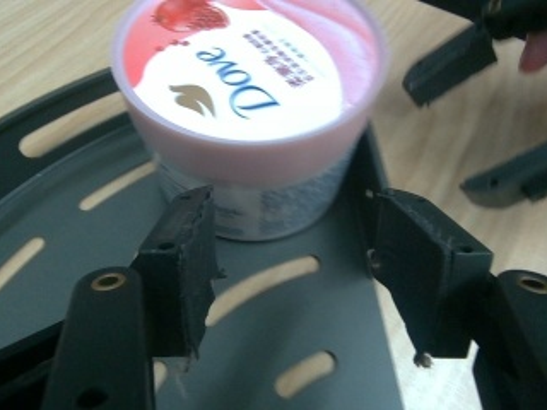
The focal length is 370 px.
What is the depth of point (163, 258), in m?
0.072
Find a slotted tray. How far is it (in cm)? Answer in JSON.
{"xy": [311, 316], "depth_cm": 15.4}
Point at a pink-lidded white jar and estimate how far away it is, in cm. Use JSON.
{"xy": [248, 76], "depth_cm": 12.2}
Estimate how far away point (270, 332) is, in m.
0.151
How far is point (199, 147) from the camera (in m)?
0.113
